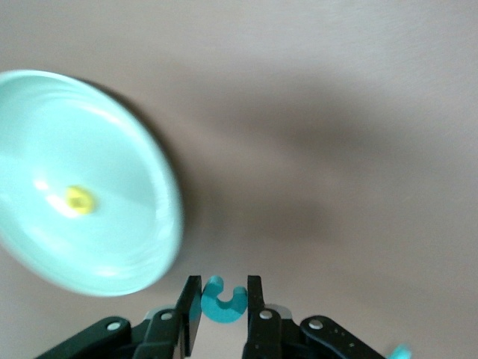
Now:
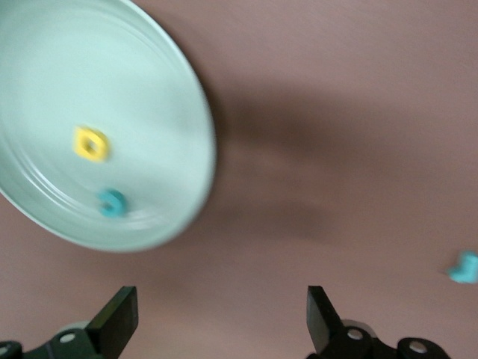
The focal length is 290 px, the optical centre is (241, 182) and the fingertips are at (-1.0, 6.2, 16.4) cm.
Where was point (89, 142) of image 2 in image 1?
[79, 199]
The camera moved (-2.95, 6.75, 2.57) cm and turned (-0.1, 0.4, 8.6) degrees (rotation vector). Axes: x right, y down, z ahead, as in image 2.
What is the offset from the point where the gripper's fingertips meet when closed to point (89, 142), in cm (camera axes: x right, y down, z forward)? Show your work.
Match in image 1: (79, 199)
Lens distortion: small
With the camera's turn undone = (79, 199) rotated by (0.1, -0.4, -8.6) degrees = (81, 223)
Shift in y = 223 - 142 = 81 px
Pixels from centre = 223 - 182 = 41 px
Depth = (focal length * move down - pixels from centre * move ahead) / shift = (290 * 6.75 - 41 * 2.57) / 81 = (1957.5 - 105.37) / 81 = 1852.13 / 81 = 22.9 cm
Right of the camera = (x - centre x) * depth / focal length = (89 - 241) * 22.9 / 290 = -12.0 cm
Down from the camera = (y - centre y) * depth / focal length = (142 - 182) * 22.9 / 290 = -3.2 cm
From the fingertips = (right, down, depth) - fingertips = (-12.0, -3.2, 22.9) - (-1.0, 6.2, 16.4) = (-11.0, -9.4, 6.5) cm
Would closing now pinch that exact spot? no
